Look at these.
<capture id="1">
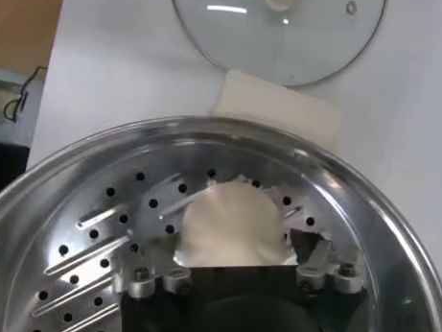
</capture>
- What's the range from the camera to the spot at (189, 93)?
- 0.399 meters from the camera.
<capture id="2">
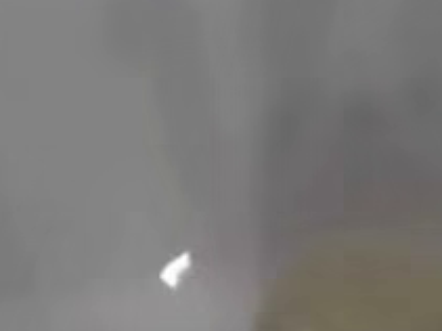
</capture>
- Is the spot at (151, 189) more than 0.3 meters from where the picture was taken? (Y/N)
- N
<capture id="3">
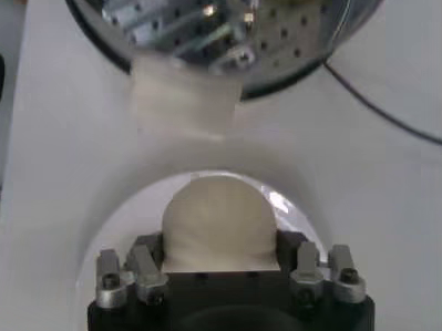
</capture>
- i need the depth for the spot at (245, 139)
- Close to 0.488 meters.
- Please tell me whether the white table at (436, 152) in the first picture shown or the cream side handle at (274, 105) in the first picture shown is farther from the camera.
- The white table is more distant.
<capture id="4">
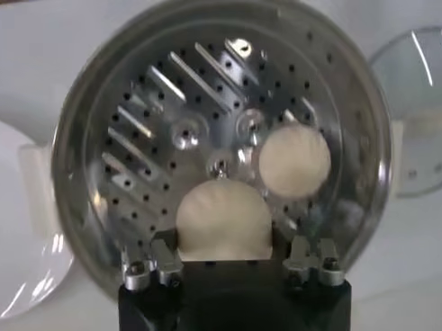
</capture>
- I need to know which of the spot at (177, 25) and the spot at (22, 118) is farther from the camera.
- The spot at (22, 118), it's more distant.
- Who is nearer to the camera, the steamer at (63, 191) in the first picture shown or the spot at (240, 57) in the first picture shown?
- The closer one is the steamer at (63, 191) in the first picture shown.
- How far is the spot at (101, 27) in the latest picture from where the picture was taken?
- Somewhere near 0.405 meters.
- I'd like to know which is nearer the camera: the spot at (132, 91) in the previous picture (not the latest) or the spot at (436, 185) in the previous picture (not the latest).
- The spot at (132, 91) in the previous picture (not the latest) is nearer.
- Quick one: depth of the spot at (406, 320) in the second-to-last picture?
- That's 0.490 meters.
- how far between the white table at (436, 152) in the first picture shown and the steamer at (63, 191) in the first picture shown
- Close to 0.442 meters.
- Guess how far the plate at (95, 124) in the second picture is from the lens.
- Roughly 0.239 meters.
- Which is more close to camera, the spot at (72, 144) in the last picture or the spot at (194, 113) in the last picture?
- I'd say the spot at (72, 144) in the last picture.
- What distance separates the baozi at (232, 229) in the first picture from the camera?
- The baozi at (232, 229) in the first picture sits about 0.226 meters away.
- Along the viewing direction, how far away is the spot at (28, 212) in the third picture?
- Roughly 0.438 meters from the viewpoint.
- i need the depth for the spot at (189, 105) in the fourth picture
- 0.303 meters from the camera.
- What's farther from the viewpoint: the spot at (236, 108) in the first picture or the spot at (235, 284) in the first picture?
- That would be the spot at (236, 108) in the first picture.
